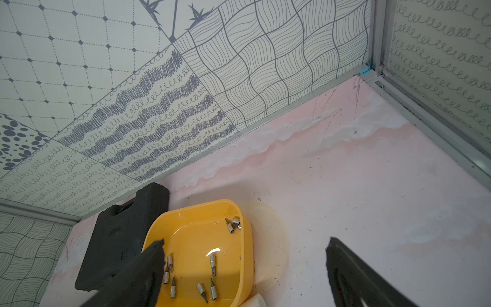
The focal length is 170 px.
<question>Along the direction of approach, how far does the shallow yellow plastic storage box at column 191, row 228 lie ahead of the tips?</question>
<answer>8.8 inches</answer>
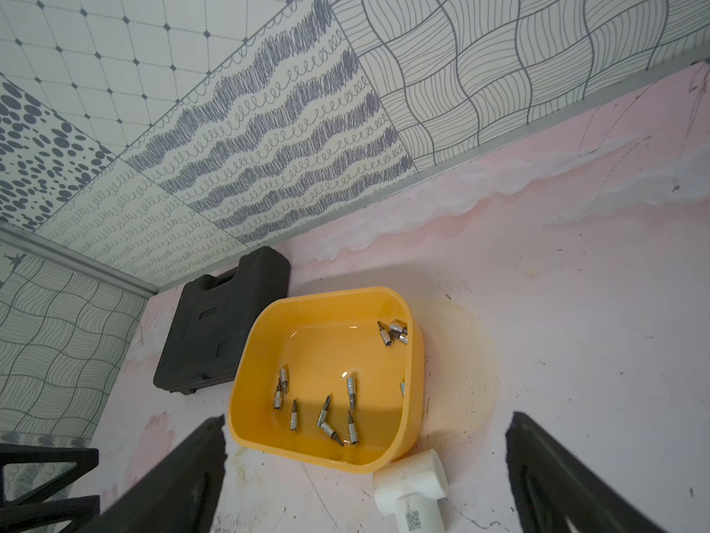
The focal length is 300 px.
<question>Along the direction of approach, how far does the white fitting at column 408, row 485 lie ahead of the tips?</question>
<answer>3.4 inches</answer>
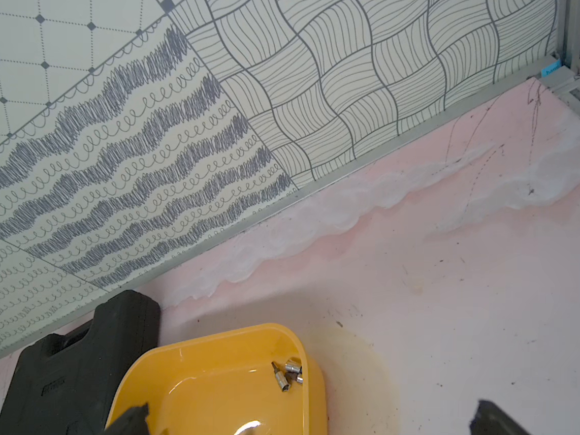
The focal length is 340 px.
<question>Along the direction of approach, how far does the shallow yellow plastic storage box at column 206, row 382 lie ahead of the tips?</question>
<answer>8.8 inches</answer>
